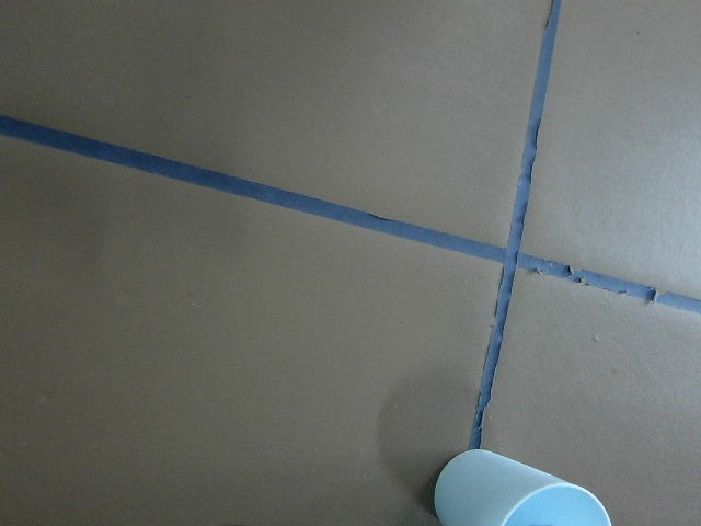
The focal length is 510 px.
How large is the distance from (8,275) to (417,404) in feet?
0.814

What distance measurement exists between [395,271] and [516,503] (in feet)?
0.481

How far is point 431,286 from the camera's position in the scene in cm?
33.4

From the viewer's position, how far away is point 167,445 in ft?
0.950

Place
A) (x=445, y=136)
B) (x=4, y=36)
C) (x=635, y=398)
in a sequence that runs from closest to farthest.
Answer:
(x=4, y=36) → (x=445, y=136) → (x=635, y=398)

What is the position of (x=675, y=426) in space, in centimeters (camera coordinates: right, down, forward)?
(24.9, 12.4, 39.0)

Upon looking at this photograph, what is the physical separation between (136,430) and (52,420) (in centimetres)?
4.3

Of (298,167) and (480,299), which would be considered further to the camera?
(480,299)

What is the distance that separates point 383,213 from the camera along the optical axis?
325 millimetres

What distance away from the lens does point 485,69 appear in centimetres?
34.5

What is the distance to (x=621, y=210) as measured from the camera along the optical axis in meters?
0.375

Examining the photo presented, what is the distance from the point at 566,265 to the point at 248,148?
9.18 inches

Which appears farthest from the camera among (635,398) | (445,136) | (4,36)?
(635,398)

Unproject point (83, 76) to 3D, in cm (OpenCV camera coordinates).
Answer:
(-14.6, -10.4, 27.7)

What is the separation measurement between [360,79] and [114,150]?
15.2 centimetres

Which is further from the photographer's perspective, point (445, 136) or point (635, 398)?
point (635, 398)

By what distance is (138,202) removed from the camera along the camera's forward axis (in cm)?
28.5

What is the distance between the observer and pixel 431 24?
0.334 metres

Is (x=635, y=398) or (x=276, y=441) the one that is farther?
(x=635, y=398)

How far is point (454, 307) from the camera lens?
338mm

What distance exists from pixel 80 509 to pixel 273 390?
12.0 centimetres

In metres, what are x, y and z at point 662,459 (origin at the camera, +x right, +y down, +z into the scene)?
(0.237, 0.147, 0.386)

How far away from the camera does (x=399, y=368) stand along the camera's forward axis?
1.076ft
